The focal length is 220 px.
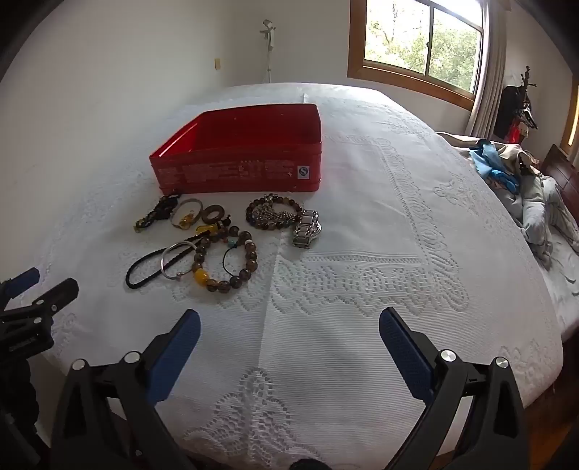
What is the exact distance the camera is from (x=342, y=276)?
20.2 centimetres

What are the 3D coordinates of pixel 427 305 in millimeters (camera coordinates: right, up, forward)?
(129, -54, 174)

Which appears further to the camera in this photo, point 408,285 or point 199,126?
point 199,126

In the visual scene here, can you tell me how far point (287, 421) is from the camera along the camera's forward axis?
122 mm

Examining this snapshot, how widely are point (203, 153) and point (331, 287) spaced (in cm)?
22.4

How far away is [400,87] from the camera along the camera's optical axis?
58.54 inches

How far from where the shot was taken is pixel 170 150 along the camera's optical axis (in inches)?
12.43

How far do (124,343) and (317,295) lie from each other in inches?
7.61

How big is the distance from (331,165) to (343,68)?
6.145 ft

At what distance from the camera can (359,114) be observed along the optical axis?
558 millimetres

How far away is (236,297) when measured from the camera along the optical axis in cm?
19.1

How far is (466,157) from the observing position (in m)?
1.010

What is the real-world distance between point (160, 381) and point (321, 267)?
17.1 centimetres

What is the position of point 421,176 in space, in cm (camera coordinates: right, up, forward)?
(22.7, 12.3, 32.3)

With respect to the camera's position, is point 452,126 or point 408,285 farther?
point 452,126

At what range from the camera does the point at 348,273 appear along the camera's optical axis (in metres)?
0.203

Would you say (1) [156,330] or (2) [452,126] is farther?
(2) [452,126]

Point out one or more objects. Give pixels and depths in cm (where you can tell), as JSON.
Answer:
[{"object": "wooden ring", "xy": [213, 214]}, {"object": "silver bangle", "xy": [174, 260]}, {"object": "metal watch", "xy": [306, 226], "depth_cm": 23.0}, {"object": "open red tin box", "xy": [245, 162], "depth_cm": 26.3}, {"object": "white lace cloth", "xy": [362, 271]}, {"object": "window", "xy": [423, 43]}]
